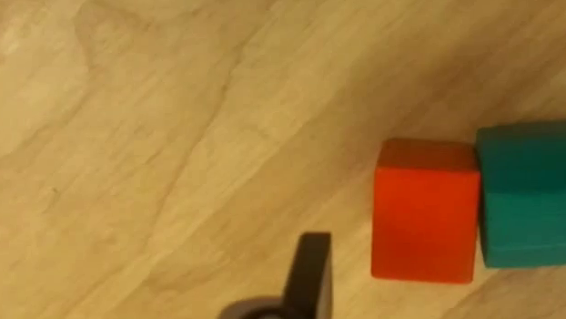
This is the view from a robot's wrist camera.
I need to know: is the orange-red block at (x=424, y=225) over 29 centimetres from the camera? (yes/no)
no
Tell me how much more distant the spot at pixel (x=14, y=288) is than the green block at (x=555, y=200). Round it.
approximately 8 centimetres
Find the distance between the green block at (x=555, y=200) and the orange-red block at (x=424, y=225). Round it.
approximately 3 centimetres
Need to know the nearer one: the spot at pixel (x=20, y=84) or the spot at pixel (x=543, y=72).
the spot at pixel (x=543, y=72)
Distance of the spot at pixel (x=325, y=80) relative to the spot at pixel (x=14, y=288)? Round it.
approximately 13 centimetres
